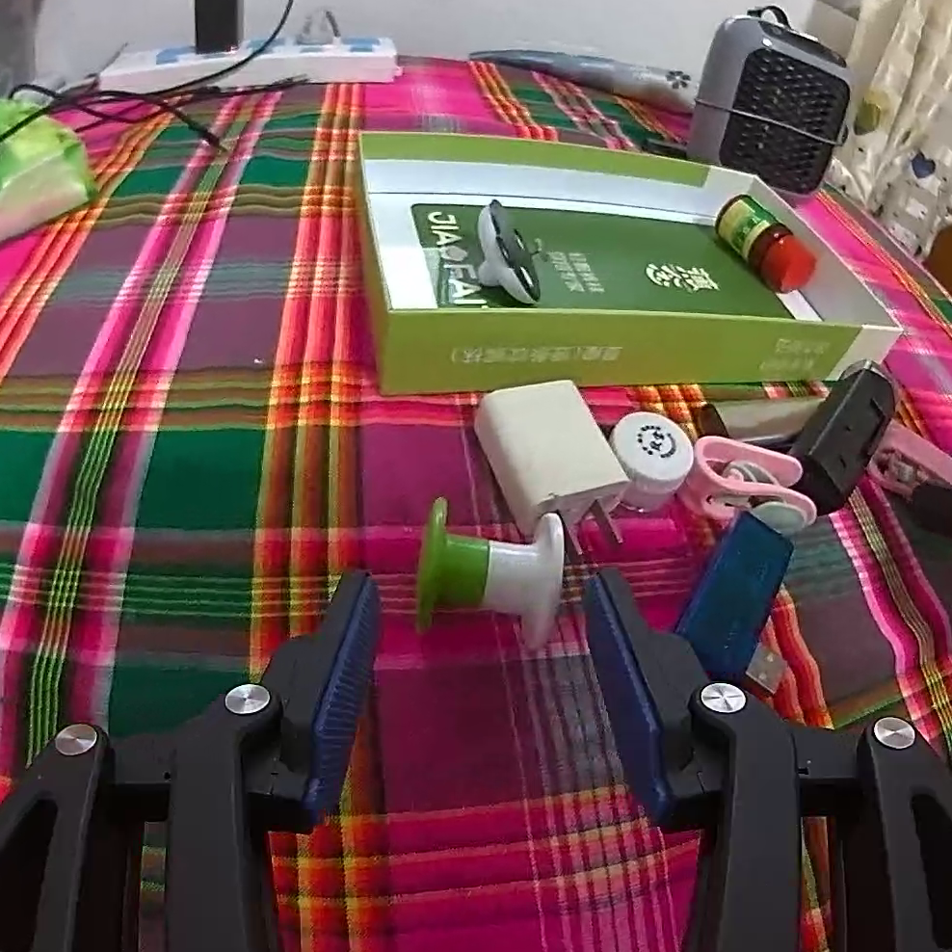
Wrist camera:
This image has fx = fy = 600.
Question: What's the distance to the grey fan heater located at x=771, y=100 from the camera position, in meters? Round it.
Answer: That's 0.32 m.

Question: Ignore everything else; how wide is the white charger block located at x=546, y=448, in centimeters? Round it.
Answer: 3 cm

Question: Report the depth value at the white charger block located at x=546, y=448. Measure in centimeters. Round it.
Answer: About 17 cm.

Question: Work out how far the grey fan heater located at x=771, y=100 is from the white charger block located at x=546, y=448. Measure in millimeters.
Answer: Roughly 324 mm in a straight line.

